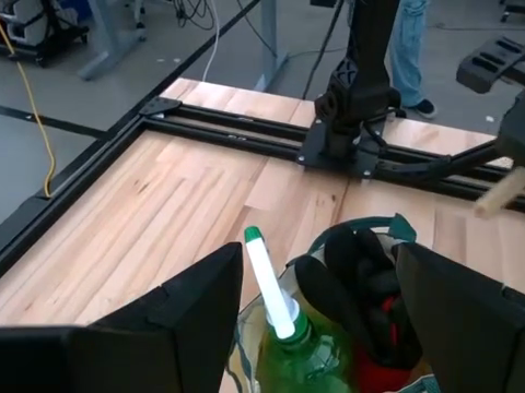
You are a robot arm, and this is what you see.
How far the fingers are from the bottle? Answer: around 0.215 metres
